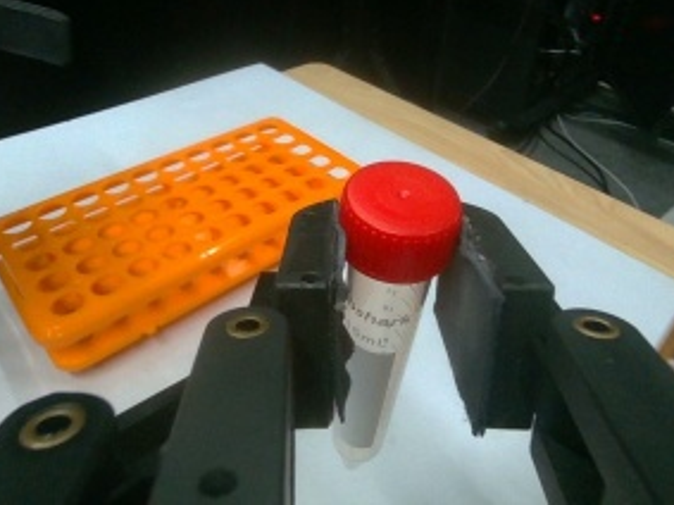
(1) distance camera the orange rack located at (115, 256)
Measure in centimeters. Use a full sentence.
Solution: The orange rack located at (115, 256) appears at a camera distance of 31 centimeters.
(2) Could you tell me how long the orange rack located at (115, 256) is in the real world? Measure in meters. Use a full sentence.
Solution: The estimate for the length of the orange rack located at (115, 256) is 0.24 meters.
